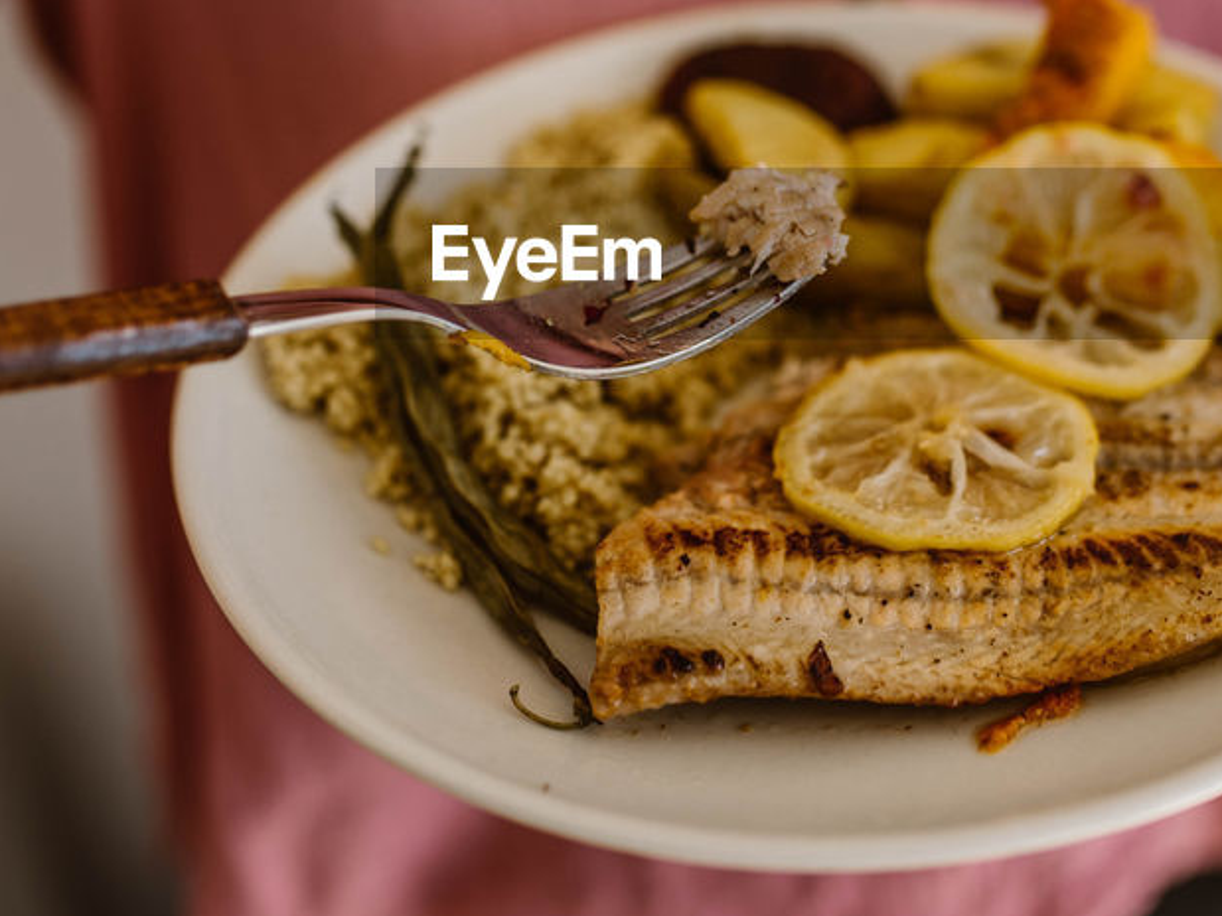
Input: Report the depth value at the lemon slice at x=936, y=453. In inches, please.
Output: 13 in
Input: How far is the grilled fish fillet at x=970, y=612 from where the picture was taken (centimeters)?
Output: 32 cm
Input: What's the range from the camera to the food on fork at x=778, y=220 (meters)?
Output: 0.35 m
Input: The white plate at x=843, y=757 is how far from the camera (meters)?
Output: 0.31 m
